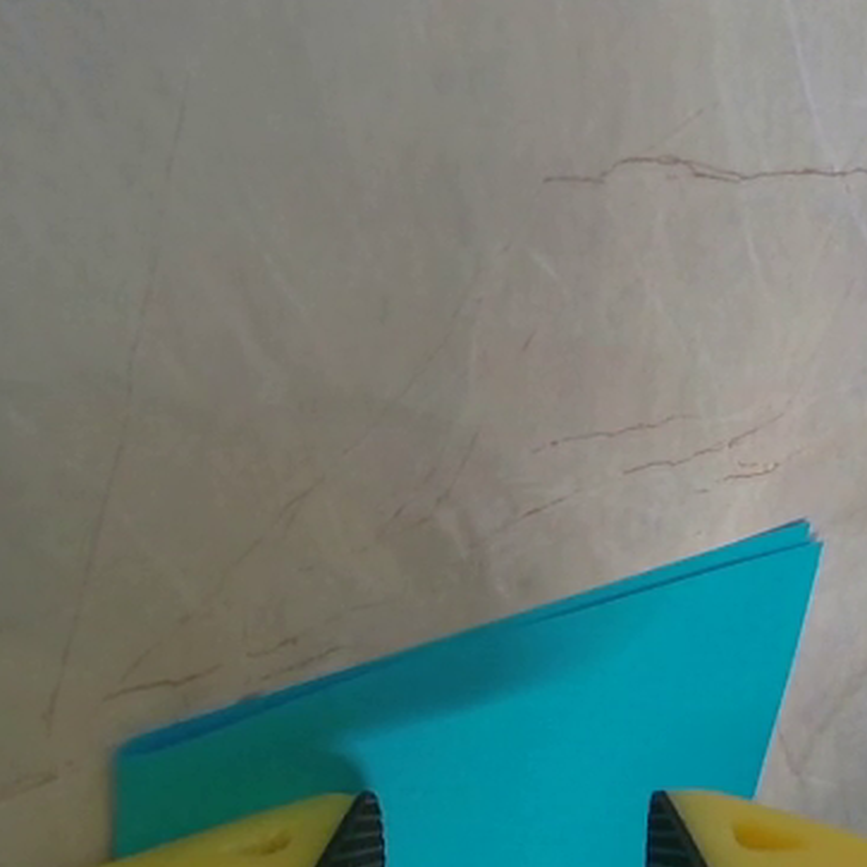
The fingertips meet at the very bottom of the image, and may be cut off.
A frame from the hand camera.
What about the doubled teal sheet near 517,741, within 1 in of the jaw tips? Yes.
